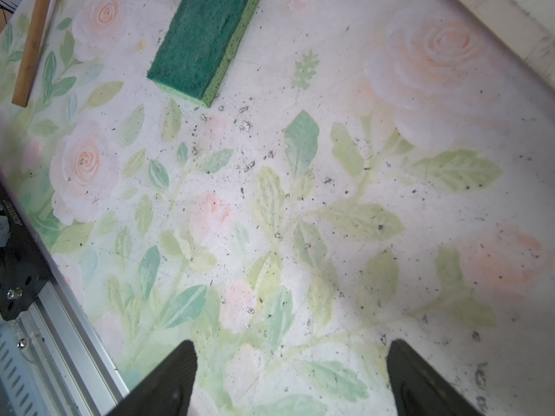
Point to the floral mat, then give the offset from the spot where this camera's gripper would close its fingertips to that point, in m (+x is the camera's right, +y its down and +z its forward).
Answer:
(326, 216), offset (0.034, -0.048, 0.090)

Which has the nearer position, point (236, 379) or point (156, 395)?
point (156, 395)

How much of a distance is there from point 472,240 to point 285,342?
5.86 inches

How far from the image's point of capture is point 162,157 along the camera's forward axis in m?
0.247

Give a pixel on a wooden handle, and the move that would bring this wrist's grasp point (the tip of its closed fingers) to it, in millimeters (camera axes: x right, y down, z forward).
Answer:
(32, 50), offset (-322, -247, 245)

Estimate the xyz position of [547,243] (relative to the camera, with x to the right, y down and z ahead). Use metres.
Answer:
(0.169, 0.020, 0.133)

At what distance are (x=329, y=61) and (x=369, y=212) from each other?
12.7 centimetres

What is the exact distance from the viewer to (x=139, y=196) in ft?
0.815

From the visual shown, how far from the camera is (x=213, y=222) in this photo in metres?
0.214

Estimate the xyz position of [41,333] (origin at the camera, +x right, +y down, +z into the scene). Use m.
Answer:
(-0.258, 0.129, 0.266)

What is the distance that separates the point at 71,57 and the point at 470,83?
1.439 ft

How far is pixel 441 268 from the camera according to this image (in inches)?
5.88

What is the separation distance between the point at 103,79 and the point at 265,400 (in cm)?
36.2

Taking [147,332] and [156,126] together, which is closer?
[147,332]

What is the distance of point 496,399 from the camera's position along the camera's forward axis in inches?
5.03

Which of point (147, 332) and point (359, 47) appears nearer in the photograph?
point (359, 47)

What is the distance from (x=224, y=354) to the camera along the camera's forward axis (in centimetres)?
19.0

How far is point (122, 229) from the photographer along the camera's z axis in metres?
0.250

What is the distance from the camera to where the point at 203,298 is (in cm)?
20.5
